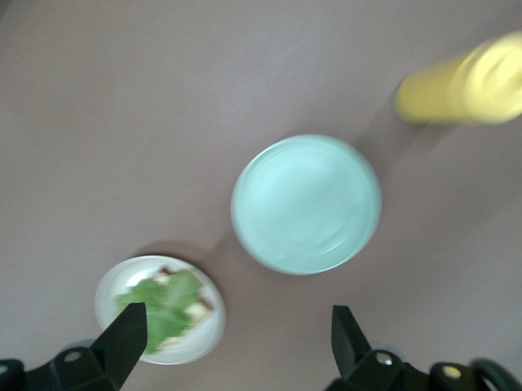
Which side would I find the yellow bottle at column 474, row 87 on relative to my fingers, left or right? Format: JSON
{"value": "right"}
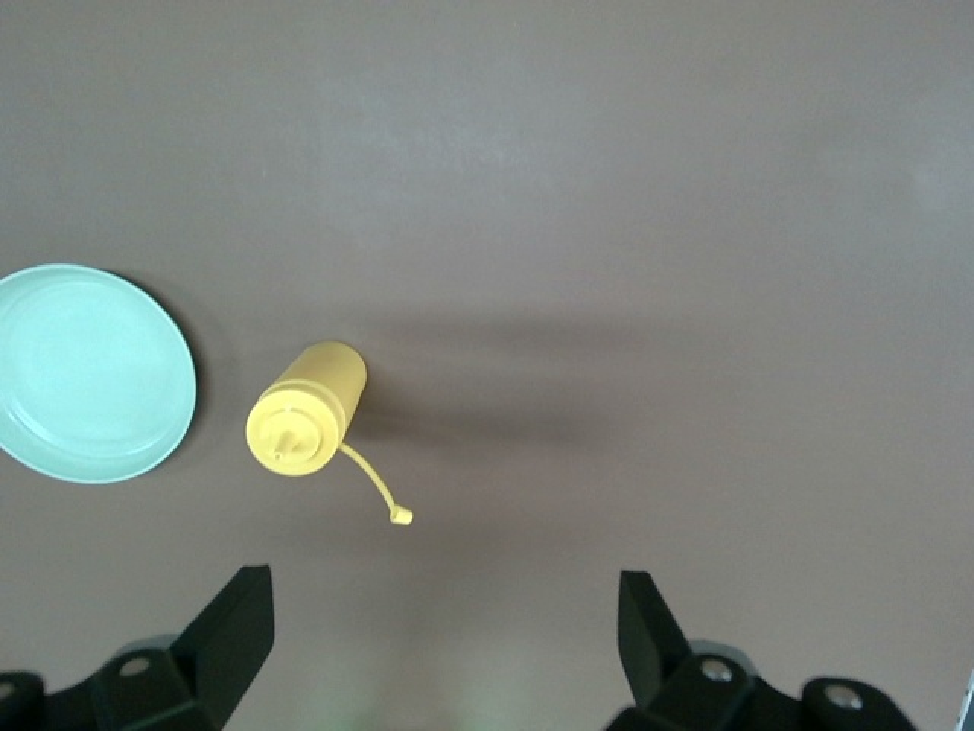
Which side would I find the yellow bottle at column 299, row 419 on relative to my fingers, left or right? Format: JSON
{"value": "left"}
